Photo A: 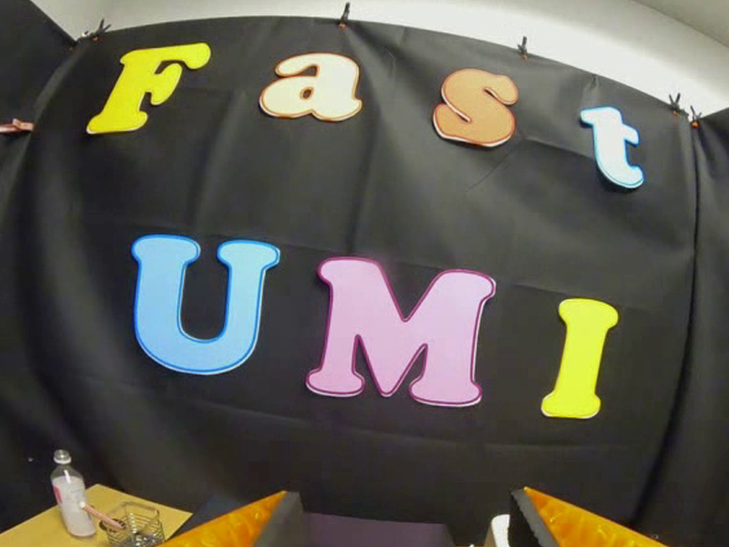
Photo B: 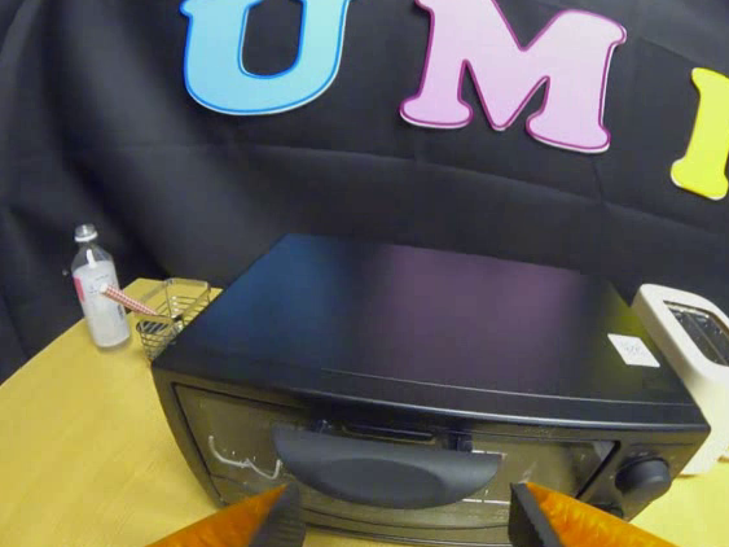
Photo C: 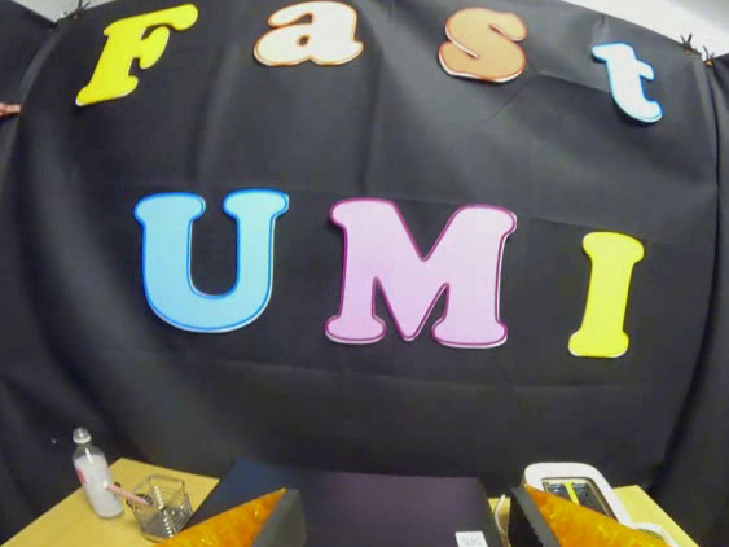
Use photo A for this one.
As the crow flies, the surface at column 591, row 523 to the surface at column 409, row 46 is 115 cm.
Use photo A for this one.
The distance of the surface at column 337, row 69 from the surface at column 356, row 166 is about 32 cm.
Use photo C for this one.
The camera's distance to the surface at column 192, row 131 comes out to 80 cm.
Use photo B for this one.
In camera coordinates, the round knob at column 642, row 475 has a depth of 17 cm.
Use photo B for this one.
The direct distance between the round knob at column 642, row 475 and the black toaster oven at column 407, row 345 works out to 16 cm.
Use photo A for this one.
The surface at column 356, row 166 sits 88 cm from the camera.
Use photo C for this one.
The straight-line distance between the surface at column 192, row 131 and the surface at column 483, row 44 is 66 cm.
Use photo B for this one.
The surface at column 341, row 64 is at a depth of 63 cm.
